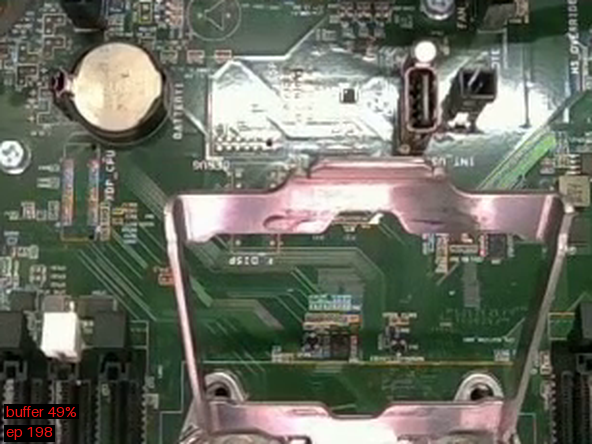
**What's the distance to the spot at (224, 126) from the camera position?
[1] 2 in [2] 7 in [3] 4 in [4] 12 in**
2

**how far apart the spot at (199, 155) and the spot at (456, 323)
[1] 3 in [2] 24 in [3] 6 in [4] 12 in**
1

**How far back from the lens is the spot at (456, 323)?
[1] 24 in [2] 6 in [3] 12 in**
2

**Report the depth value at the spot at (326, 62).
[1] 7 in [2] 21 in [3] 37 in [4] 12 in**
1

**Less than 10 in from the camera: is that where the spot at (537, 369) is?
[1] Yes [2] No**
1

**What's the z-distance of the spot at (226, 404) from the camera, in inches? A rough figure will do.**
6 in

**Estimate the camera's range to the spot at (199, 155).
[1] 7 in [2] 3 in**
1

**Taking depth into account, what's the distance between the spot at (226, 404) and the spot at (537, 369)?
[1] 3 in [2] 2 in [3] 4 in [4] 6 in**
1

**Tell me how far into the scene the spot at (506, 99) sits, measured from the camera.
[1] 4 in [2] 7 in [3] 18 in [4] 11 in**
2

